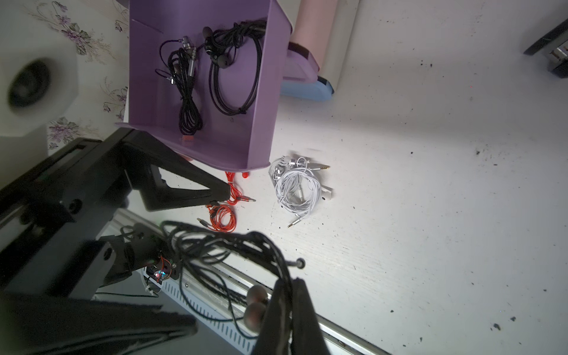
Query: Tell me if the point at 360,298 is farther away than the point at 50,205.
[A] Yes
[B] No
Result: [A] Yes
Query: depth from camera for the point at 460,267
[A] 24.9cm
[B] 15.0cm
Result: [A] 24.9cm
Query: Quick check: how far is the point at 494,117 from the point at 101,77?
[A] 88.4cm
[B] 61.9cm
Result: [A] 88.4cm
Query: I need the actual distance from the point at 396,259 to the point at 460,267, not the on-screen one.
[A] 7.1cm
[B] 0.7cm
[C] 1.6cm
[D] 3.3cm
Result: [A] 7.1cm
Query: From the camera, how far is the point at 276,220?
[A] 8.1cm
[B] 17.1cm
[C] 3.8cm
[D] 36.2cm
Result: [D] 36.2cm
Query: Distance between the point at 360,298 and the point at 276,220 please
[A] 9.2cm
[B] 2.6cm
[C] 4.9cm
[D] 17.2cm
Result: [D] 17.2cm
